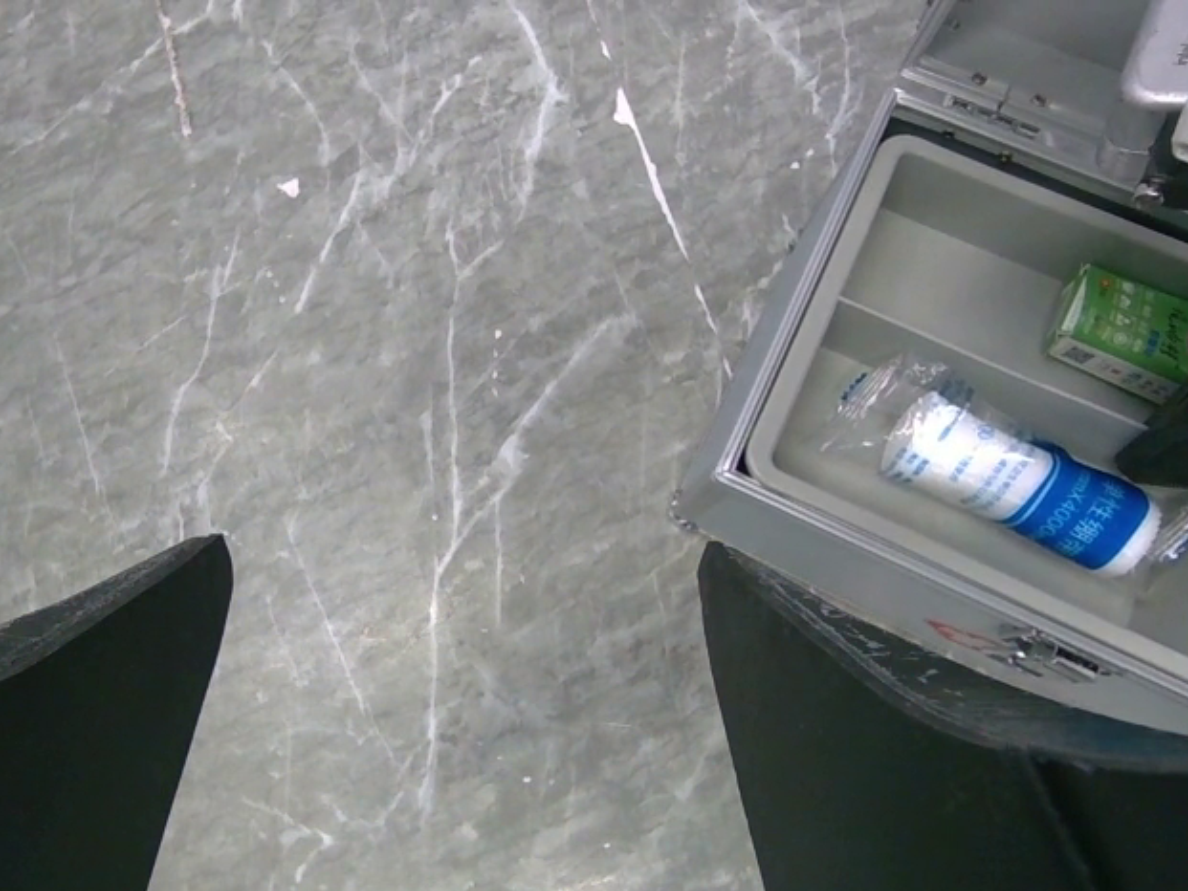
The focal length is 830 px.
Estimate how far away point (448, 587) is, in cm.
38.7
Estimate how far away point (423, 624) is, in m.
0.385
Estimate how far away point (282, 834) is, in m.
0.371
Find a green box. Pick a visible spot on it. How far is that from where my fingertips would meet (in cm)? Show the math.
Where the fingertips would meet: pixel (461, 561), depth ≈ 14.9 cm
Green box: pixel (1125, 325), depth ≈ 29.0 cm
Ahead = object depth − fingertip depth = 29.0 − 14.9 = 14.1 cm
Right of the fingertips ≈ 23.0 cm
Down from the fingertips ≈ -6.7 cm
Straight-line distance = √(ahead² + right² + down²) = √(14.1² + 23.0² + (-6.7)²) = 27.8 cm
